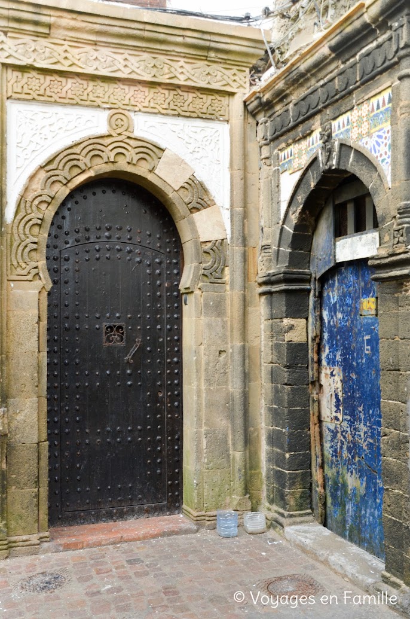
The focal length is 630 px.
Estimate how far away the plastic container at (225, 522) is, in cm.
555.5
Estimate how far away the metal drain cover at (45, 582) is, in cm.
453.1
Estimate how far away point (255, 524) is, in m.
5.60
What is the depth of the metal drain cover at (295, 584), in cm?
443.8
